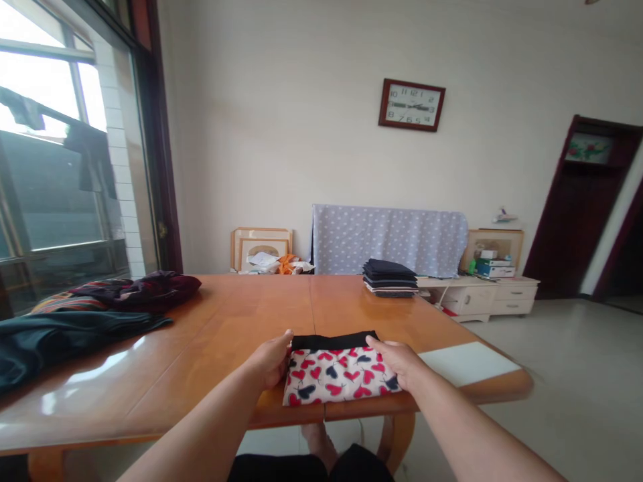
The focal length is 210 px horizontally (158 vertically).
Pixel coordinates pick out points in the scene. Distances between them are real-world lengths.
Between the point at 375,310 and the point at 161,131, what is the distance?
1.768 meters

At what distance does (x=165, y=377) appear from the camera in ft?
1.356

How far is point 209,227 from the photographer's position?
181.5 cm

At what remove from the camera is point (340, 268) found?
1.728m

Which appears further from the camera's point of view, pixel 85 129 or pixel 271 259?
pixel 85 129

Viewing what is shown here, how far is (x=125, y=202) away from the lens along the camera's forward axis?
1.496 meters

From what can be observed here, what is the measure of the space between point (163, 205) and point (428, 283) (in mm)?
2101

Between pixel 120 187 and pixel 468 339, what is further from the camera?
pixel 120 187

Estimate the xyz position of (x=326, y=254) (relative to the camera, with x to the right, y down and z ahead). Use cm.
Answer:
(5.0, 14.6, 166.5)

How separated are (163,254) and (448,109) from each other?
8.658ft

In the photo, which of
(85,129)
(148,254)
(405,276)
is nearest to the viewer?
(405,276)

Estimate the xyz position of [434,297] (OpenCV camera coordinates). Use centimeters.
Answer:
(117.2, 77.9, 211.4)

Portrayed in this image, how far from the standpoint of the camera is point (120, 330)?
21.47 inches

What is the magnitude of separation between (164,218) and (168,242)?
0.225 m

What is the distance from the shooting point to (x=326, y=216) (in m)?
1.595

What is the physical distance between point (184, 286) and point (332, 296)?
546mm

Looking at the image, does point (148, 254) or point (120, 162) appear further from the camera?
point (148, 254)

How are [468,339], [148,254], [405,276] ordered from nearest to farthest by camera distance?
[468,339], [405,276], [148,254]

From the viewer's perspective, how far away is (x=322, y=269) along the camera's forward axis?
1729 millimetres

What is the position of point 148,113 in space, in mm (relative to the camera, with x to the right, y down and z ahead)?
(-944, -930, 1270)

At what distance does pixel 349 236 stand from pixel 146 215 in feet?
4.540

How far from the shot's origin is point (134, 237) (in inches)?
62.67

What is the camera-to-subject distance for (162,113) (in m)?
1.359
